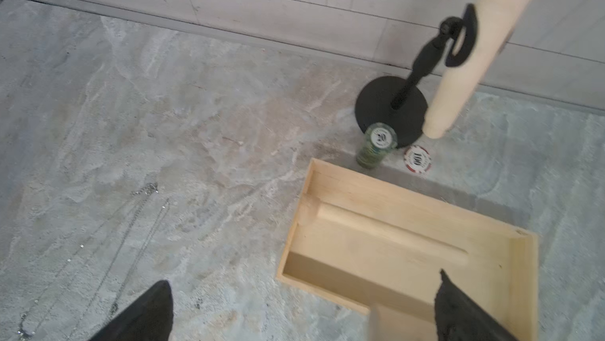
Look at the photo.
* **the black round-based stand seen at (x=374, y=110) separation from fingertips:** 356 millimetres
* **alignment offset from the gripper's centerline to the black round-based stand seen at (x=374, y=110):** right by 113 millimetres, then down by 60 millimetres
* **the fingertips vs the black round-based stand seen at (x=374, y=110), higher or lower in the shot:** lower
